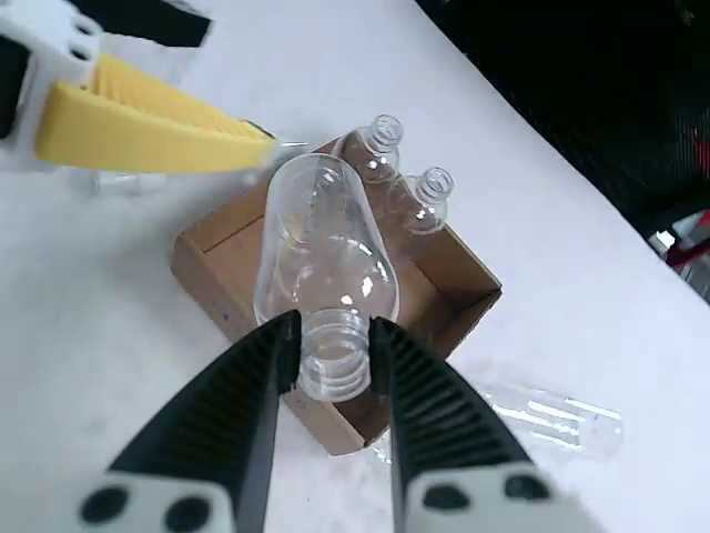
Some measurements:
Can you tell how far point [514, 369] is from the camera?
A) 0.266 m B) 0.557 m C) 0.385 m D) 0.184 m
C
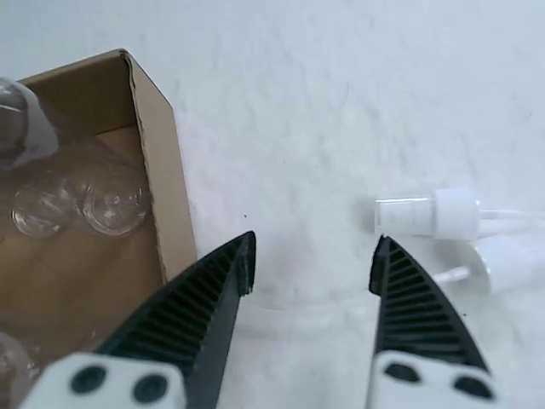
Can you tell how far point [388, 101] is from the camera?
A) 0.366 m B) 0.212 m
B
